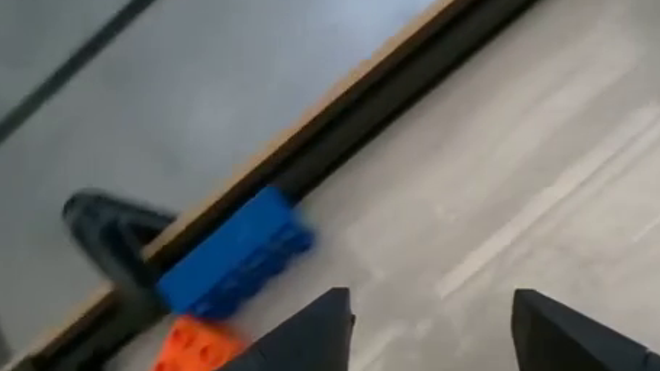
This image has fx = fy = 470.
Picture this frame reflected across its horizontal center line. On which side of the black edge rail near (386,67), right or left, does the blue block near (234,251) land? -> Left
Would a gripper moving from the black edge rail near (386,67) to the blue block near (234,251) need to go leftward in the frame? -> Yes
Which side of the frame should the arm head for if it wants to avoid the orange block near (190,358): right or left? -> Right
